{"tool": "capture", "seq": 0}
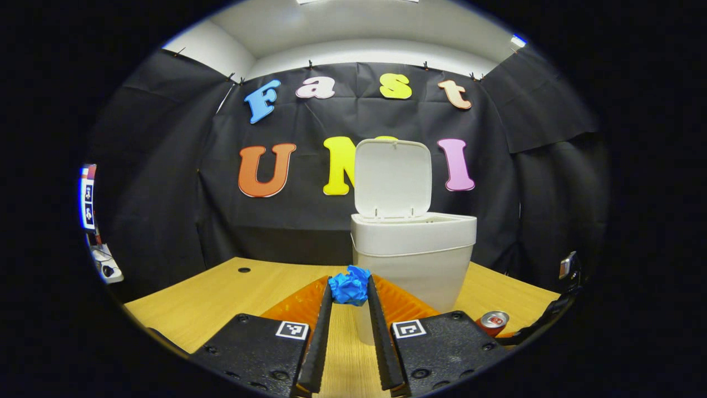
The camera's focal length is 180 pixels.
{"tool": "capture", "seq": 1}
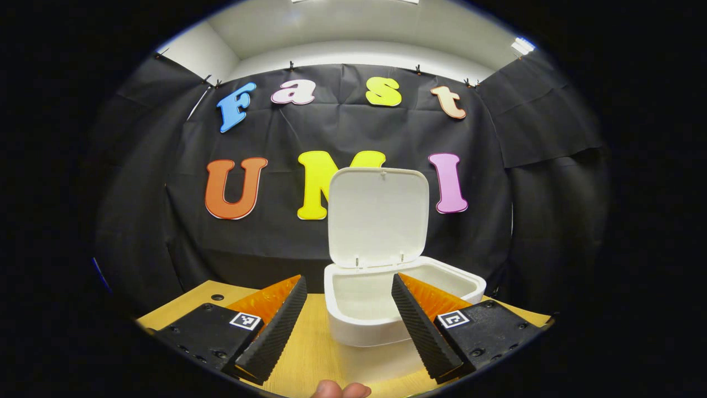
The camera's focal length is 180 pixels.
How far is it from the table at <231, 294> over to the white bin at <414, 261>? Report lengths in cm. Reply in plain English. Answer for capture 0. I'd say 52.4 cm.
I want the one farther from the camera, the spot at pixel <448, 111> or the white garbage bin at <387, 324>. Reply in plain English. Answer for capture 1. The spot at pixel <448, 111> is further.
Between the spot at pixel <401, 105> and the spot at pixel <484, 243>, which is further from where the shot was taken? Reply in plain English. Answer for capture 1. Probably the spot at pixel <401, 105>.
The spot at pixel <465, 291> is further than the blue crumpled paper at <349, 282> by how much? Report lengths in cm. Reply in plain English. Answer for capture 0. Just about 26.3 cm.
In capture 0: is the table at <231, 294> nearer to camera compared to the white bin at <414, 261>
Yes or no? no
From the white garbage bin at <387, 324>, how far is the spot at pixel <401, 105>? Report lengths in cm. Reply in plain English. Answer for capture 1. I'd say 100.7 cm.
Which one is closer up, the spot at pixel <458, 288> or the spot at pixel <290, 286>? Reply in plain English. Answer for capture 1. It's the spot at pixel <290, 286>.
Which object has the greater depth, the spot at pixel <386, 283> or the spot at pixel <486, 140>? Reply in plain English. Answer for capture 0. It's the spot at pixel <486, 140>.
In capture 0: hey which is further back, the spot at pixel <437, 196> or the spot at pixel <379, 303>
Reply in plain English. The spot at pixel <437, 196> is more distant.
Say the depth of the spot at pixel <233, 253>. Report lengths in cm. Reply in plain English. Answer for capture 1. It's 58.9 cm away.
